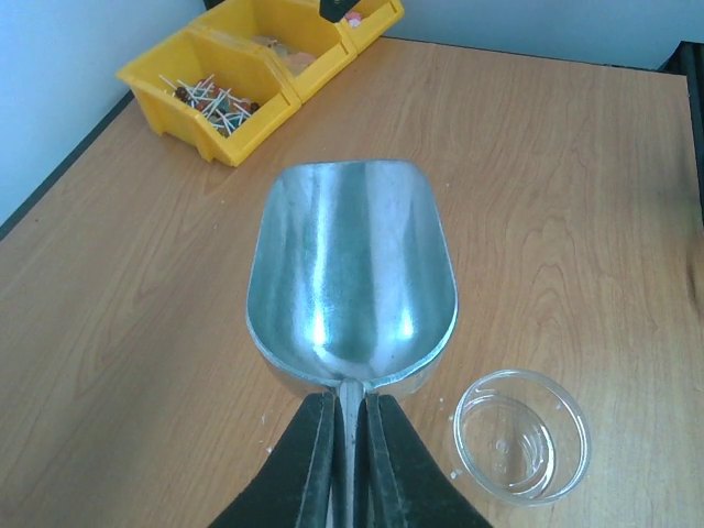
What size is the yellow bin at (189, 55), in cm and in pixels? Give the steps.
Real span ~ 15.5 cm
Edges: (163, 132), (255, 46)
Span in the image = sqrt((255 - 163)**2 + (132 - 46)**2) = 126 px
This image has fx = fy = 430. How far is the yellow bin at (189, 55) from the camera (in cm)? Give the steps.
Depth = focal length * real span / span in the image = 430 * 15.5 / 126 = 52.9 cm
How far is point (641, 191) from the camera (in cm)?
44.9
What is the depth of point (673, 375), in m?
0.344
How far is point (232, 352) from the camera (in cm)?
38.0
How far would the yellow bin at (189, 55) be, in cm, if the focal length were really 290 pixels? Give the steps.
Depth = focal length * real span / span in the image = 290 * 15.5 / 126 = 35.7 cm
